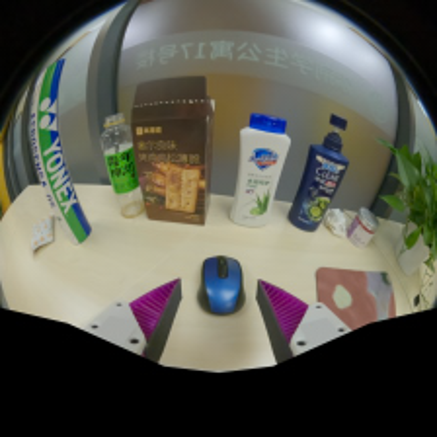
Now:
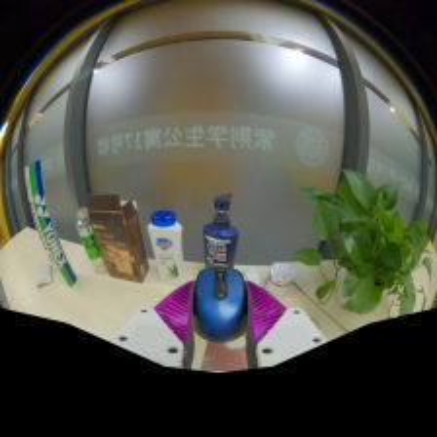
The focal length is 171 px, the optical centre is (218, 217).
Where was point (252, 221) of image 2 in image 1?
hidden
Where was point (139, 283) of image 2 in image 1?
[199, 226]
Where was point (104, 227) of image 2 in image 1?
[161, 130]
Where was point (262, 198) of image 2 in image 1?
hidden
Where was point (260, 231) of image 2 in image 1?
hidden
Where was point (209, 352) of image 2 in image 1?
hidden
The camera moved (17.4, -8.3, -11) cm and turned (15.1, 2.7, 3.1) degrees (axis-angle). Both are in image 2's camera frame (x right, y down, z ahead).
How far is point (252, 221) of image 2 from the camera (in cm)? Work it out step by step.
Match in image 1: hidden, so can't triangulate
Depth by eye ≈ 55.4 cm
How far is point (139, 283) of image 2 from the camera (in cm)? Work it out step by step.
Match in image 1: (199, 226)
Lens distortion: too large to triangulate
Depth by eye ≈ 41.6 cm
